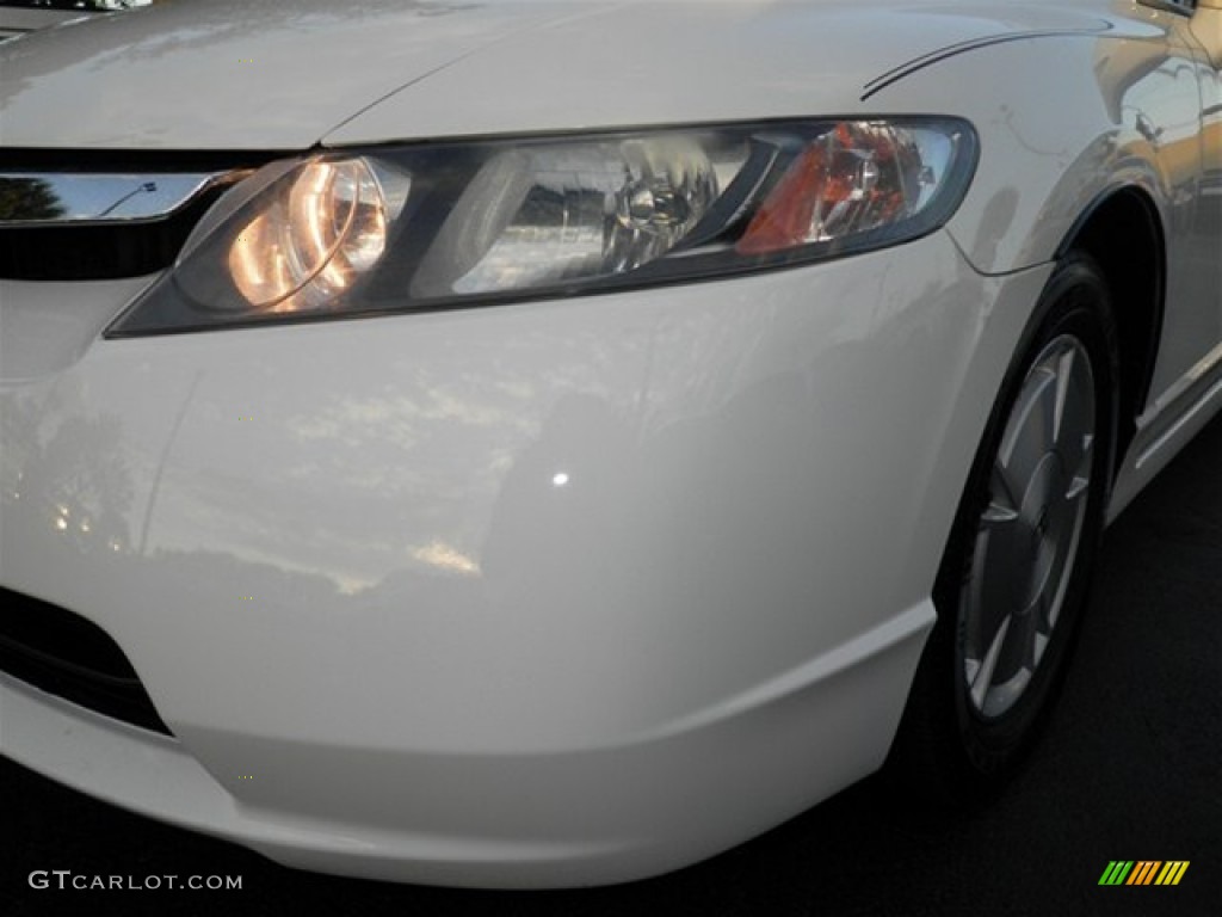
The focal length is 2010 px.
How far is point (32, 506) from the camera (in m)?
1.582
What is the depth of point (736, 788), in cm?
163.5
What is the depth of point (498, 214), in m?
1.603
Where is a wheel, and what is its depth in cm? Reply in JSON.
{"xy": [1020, 552], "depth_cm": 198.1}
